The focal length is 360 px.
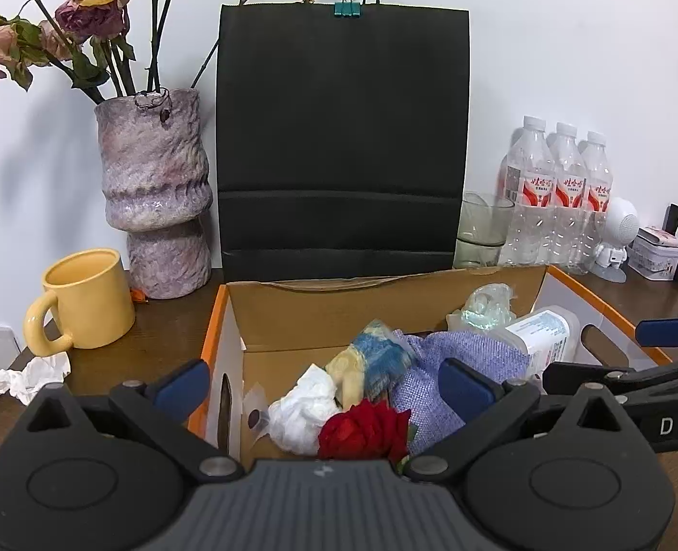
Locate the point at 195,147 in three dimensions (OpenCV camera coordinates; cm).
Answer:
(-15.5, -13.9, 35.2)

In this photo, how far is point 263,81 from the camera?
0.997 ft

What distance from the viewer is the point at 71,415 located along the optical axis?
0.205 ft

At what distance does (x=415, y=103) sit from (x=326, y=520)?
1.137 ft

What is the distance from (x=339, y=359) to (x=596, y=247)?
485 millimetres

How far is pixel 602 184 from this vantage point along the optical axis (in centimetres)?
41.6

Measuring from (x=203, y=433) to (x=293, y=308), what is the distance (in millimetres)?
161

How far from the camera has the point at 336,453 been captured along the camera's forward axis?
15.9 centimetres

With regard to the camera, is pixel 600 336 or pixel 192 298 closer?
pixel 600 336

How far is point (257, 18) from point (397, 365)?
1.113 feet

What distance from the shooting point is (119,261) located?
1.048 feet

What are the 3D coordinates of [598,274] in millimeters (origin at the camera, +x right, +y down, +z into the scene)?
(430, -1, 481)

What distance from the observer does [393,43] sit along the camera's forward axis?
293 mm

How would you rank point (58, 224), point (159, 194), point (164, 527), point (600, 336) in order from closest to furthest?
point (164, 527) < point (600, 336) < point (159, 194) < point (58, 224)

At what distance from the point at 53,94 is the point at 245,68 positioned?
1.165 ft

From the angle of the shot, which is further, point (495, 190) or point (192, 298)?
point (495, 190)

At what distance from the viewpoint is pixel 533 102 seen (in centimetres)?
41.6

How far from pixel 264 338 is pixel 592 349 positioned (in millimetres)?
306

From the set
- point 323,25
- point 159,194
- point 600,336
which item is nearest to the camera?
point 600,336

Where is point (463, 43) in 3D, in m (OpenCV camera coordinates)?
(0.124, -0.226, 0.281)

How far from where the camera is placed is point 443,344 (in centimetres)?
24.7

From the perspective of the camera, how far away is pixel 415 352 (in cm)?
26.4

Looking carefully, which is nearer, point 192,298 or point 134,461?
point 134,461
